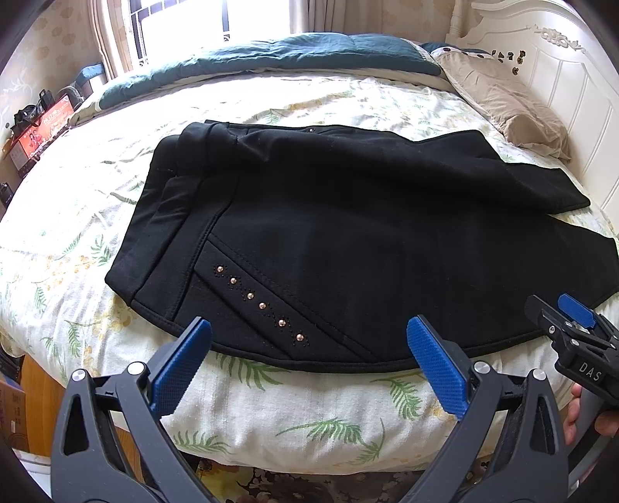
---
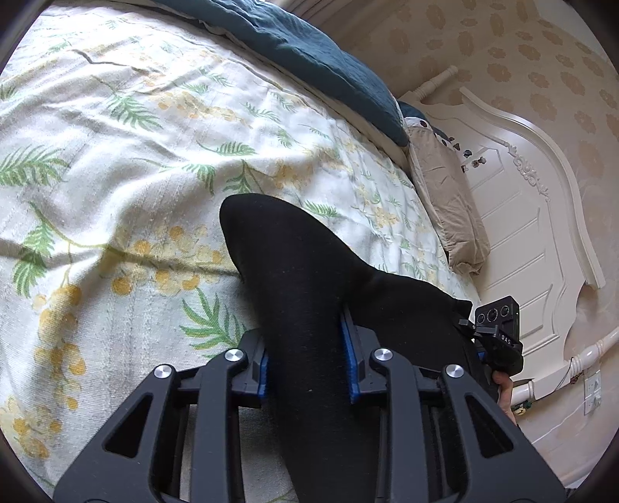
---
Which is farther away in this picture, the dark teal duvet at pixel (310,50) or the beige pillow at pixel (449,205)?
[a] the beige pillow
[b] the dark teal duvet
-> [a] the beige pillow
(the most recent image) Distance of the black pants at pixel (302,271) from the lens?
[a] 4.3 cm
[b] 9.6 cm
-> [b] 9.6 cm
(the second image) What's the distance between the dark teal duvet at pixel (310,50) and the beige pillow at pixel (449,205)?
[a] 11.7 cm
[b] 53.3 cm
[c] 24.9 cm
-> [b] 53.3 cm
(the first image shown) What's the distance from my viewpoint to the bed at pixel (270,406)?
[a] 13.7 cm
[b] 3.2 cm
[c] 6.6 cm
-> [a] 13.7 cm
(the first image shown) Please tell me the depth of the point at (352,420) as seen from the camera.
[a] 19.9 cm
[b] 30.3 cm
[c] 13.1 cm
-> [c] 13.1 cm
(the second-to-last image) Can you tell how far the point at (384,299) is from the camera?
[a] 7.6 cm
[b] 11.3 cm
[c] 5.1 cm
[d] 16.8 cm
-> [d] 16.8 cm
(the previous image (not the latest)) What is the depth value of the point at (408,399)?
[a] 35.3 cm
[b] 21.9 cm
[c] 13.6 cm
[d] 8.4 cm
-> [c] 13.6 cm
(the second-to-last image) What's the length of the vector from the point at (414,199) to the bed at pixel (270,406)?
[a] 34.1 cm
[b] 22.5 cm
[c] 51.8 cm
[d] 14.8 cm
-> [b] 22.5 cm
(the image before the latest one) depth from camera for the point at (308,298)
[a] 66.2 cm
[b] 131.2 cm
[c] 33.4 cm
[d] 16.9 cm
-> [d] 16.9 cm
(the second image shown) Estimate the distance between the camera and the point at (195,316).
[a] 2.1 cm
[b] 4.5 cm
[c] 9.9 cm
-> [c] 9.9 cm
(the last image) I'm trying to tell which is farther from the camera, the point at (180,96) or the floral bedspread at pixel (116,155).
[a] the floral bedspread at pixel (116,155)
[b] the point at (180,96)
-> [b] the point at (180,96)
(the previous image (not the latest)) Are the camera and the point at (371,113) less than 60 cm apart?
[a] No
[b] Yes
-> [b] Yes
